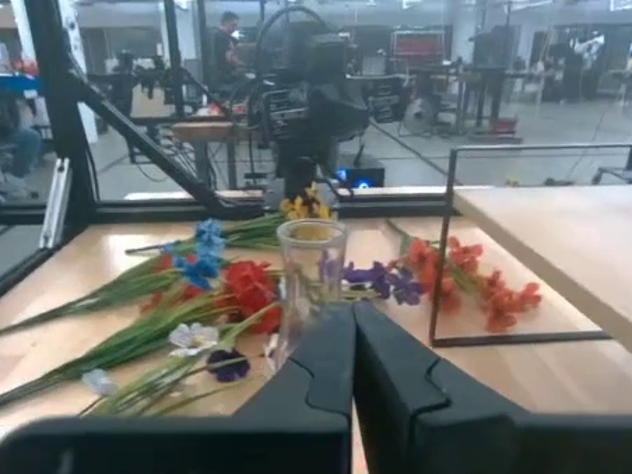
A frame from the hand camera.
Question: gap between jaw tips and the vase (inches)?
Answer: 6.8 inches.

